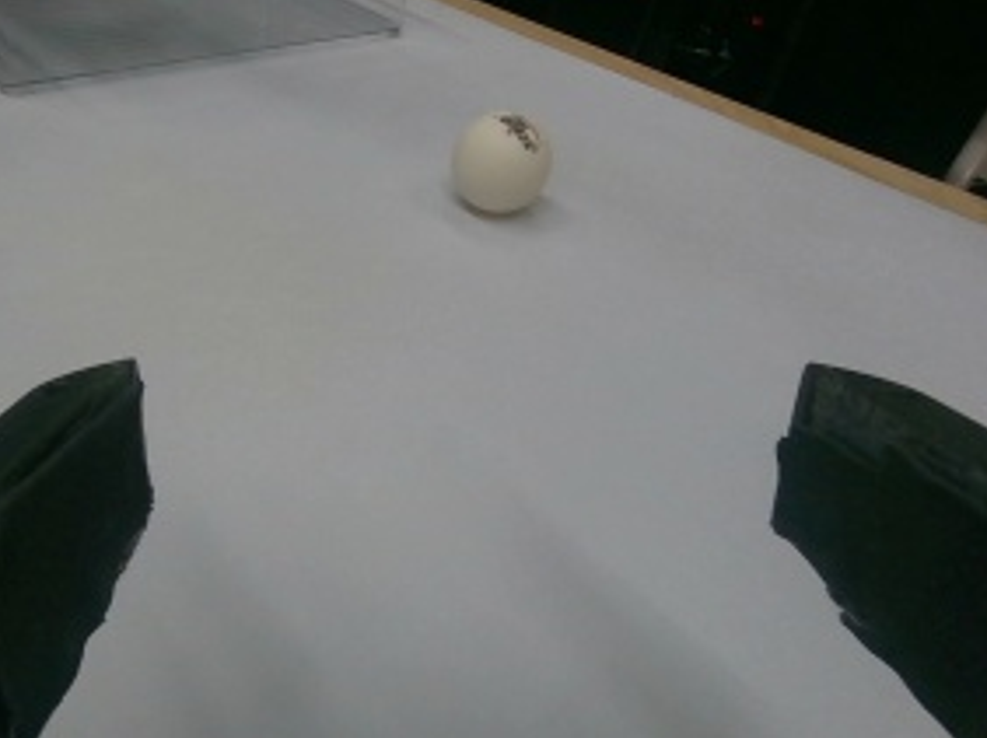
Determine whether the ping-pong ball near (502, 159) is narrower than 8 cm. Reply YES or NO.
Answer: YES
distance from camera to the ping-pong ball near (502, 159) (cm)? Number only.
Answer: 28.8
